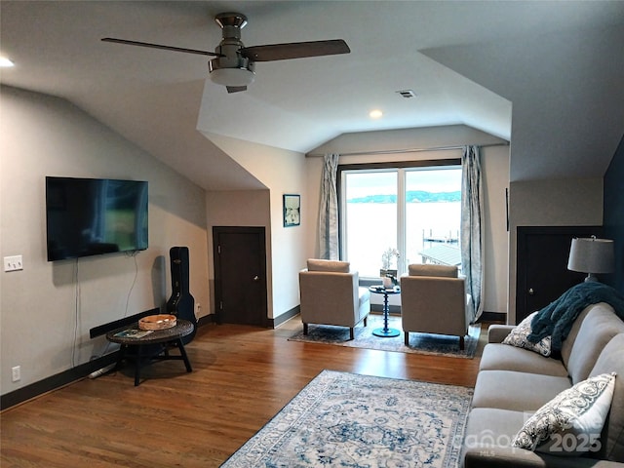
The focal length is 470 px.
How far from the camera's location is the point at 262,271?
618 centimetres

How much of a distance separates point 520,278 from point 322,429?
116 inches

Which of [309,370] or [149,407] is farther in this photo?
[309,370]

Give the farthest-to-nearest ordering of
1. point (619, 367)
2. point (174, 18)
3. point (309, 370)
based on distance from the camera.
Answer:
point (309, 370)
point (174, 18)
point (619, 367)

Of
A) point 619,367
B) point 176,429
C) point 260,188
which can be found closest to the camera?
point 619,367

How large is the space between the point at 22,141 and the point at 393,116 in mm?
3828

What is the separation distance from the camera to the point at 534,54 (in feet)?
10.2

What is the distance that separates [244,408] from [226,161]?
2721 mm

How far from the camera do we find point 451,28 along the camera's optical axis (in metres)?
2.83

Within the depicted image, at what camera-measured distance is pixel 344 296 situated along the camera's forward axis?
5500 millimetres

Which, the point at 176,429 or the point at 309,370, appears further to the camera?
the point at 309,370

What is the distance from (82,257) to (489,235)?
16.1ft

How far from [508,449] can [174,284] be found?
13.9 ft

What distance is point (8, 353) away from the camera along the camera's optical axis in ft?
12.5

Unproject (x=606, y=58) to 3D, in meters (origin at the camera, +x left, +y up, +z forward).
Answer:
(-1.90, 1.14, 3.04)

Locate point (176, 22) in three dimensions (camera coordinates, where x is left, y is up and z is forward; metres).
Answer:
(0.78, 1.21, 2.71)

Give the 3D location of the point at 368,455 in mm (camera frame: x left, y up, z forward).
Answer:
(-359, -1422, 3021)

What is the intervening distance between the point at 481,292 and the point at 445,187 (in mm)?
1523

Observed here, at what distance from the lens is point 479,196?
6.23m

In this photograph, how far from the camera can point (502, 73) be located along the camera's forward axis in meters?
3.37

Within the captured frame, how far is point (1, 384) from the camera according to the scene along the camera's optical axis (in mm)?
3758

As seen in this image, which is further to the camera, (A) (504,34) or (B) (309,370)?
(B) (309,370)

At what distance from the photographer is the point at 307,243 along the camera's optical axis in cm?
723
